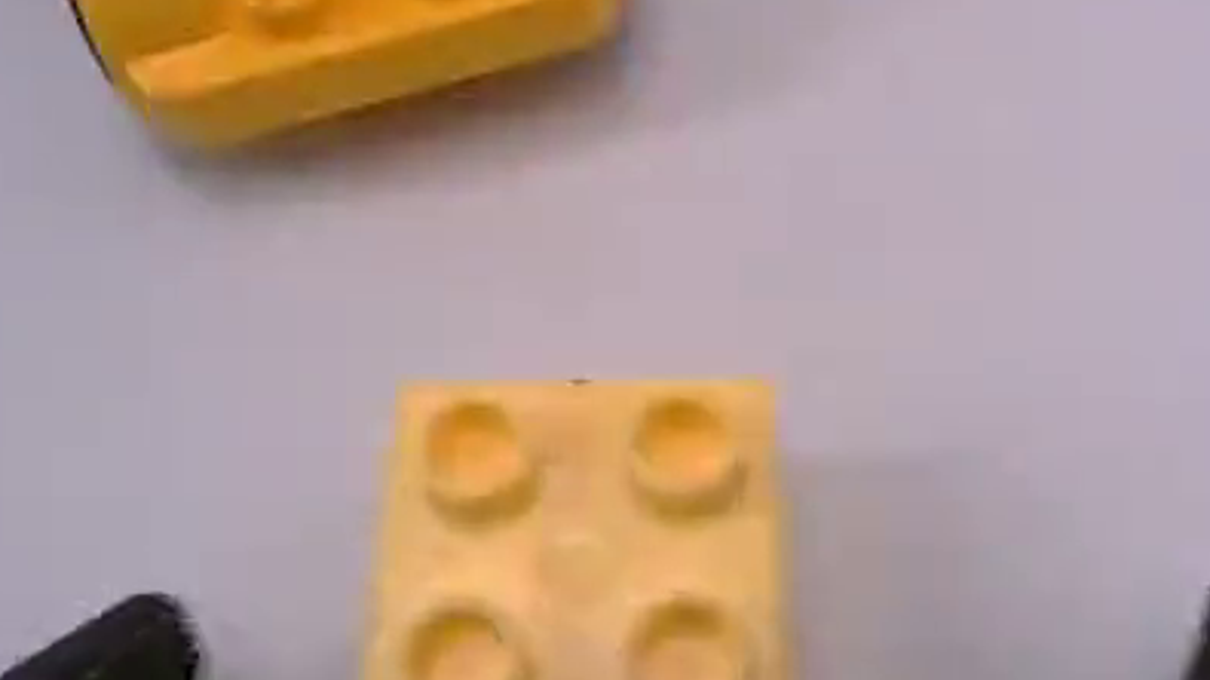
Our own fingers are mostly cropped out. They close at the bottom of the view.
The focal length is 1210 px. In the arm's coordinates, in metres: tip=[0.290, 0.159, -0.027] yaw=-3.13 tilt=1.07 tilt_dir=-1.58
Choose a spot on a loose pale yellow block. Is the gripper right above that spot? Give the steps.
Loose pale yellow block: at (574, 666)
Where the gripper would land: (701, 656)
Error right in the picture ≈ -0.009 m
Error up in the picture ≈ -0.004 m
Picture right, in the arm's axes = (cos(yaw), sin(yaw)) = (cos(-3.13), sin(-3.13)) = (-1.000, -0.012)
Picture up, in the arm's axes = (-sin(yaw), cos(yaw)) = (0.012, -1.000)
Move = error right · picture right + error up · picture up = -0.009 · (-1.000, -0.012) + (-0.004) · (0.012, -1.000) = (0.009, 0.004) m
New position = tip + move = (0.290, 0.159) + (0.009, 0.004) = (0.299, 0.163) m
Length of the move = √(0.009² + 0.004²) = 0.010 m
Lined up (within 0.02 m)? 0.010 < 0.02, so yes
